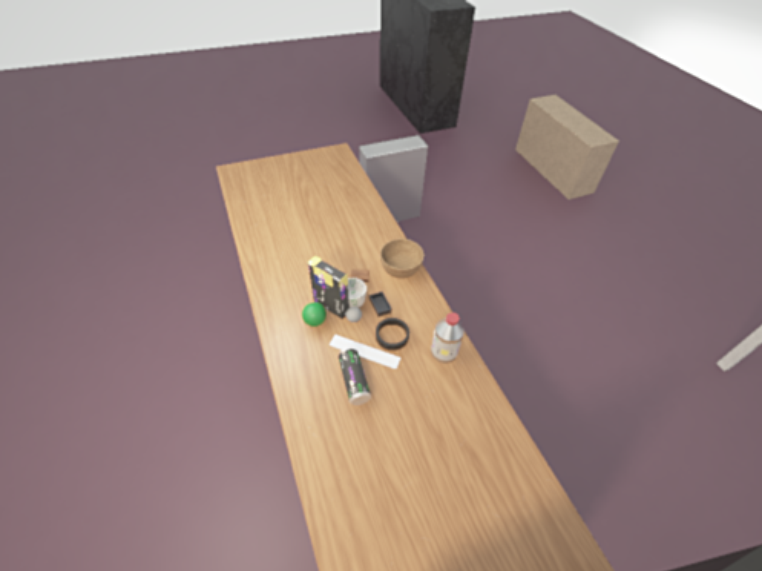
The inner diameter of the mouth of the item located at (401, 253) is 0.125 m.
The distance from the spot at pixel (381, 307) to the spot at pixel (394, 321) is 0.071 m.
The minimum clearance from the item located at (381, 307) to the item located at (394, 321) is 0.028 m.
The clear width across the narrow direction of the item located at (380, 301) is 0.036 m.
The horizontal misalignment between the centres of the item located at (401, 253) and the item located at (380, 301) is 0.170 m.
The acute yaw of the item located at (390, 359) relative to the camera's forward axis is 69 deg.
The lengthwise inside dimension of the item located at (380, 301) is 0.064 m.
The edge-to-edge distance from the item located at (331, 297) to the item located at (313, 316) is 0.017 m.
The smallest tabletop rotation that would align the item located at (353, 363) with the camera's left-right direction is 74 deg.
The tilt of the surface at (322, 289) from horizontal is 90 deg.
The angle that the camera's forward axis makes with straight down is 41 deg.
